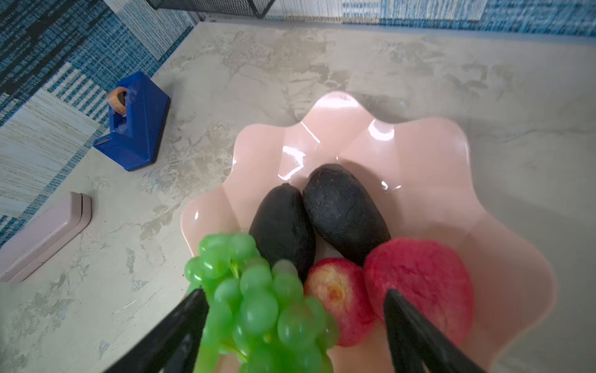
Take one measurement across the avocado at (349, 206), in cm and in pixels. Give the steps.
True size: about 5.2 cm
Edge pixels: (320, 235), (366, 190)
Size in pixels = sqrt((366 - 320)^2 + (235 - 190)^2) = 64 px
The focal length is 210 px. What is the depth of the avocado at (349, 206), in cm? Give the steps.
Depth = focal length * true size / size in pixels = 210 * 5.2 / 64 = 17.1 cm
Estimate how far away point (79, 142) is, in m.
0.50
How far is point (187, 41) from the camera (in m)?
0.52
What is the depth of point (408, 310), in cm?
7.8
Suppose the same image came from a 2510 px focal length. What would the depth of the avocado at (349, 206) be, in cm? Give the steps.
Depth = focal length * true size / size in pixels = 2510 * 5.2 / 64 = 203.9 cm
